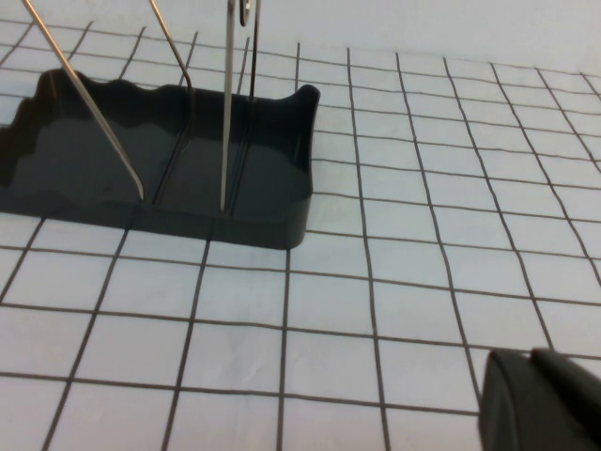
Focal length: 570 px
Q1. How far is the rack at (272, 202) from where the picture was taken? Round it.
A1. Looks like 38 cm.

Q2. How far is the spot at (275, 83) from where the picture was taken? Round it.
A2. Looks like 49 cm.

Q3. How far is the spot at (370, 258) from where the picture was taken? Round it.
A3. Looks like 35 cm.

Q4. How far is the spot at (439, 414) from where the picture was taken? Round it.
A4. Looks like 28 cm.

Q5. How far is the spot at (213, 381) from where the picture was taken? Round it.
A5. Looks like 28 cm.

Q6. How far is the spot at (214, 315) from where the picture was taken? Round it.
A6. Looks like 30 cm.

